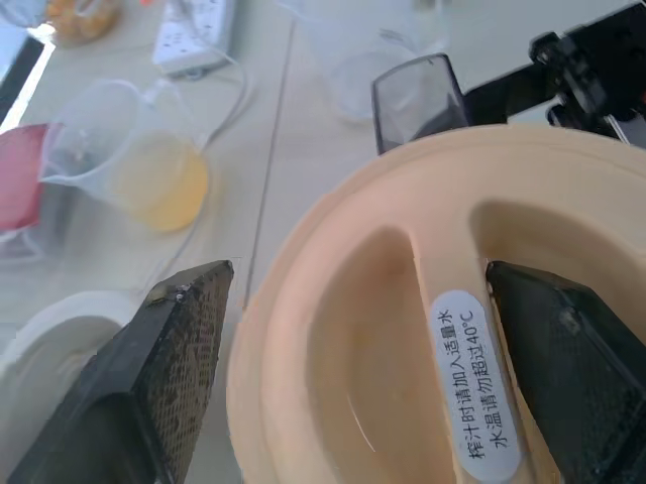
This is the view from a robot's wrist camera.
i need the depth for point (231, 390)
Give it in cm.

10.9 centimeters

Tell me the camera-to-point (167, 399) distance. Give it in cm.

6.3 centimeters

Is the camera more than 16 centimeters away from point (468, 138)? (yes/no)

No

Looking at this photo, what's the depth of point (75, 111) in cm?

33.2 centimeters

